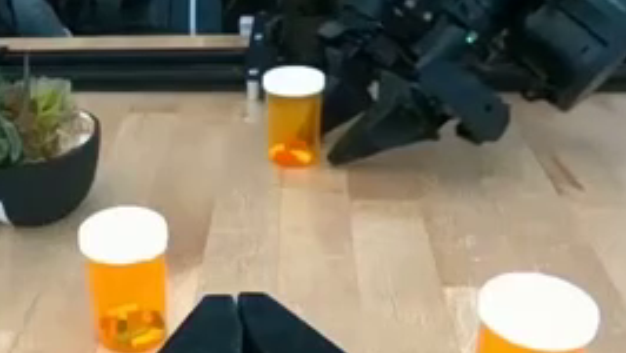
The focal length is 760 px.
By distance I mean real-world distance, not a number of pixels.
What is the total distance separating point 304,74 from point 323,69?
0.357 ft

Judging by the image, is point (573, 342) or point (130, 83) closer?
point (573, 342)

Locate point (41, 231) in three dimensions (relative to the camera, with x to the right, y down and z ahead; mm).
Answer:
(-182, 37, 490)

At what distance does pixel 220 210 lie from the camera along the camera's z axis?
524 mm

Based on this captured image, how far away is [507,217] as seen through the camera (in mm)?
534

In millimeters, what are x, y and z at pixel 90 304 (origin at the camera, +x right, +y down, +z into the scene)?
(-127, 74, 422)

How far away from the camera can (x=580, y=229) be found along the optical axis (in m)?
0.523

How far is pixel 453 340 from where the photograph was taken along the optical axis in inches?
16.44

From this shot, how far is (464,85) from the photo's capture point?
1.779 feet

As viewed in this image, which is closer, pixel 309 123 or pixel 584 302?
pixel 584 302

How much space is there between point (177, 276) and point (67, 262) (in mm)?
72

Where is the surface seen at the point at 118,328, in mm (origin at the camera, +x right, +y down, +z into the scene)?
(-100, 79, 383)

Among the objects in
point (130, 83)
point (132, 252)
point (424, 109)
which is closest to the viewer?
point (132, 252)

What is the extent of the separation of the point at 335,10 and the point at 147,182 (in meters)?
0.222

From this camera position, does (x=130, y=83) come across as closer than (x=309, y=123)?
No

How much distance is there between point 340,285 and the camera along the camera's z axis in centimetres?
45.5

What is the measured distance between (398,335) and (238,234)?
0.132 m

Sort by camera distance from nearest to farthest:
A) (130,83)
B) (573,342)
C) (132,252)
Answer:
1. (573,342)
2. (132,252)
3. (130,83)

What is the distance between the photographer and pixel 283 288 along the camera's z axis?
0.449 m

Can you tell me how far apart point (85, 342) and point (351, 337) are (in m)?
0.141

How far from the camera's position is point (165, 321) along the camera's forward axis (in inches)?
16.22

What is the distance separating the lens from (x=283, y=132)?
0.574 metres

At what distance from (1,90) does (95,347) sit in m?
0.170
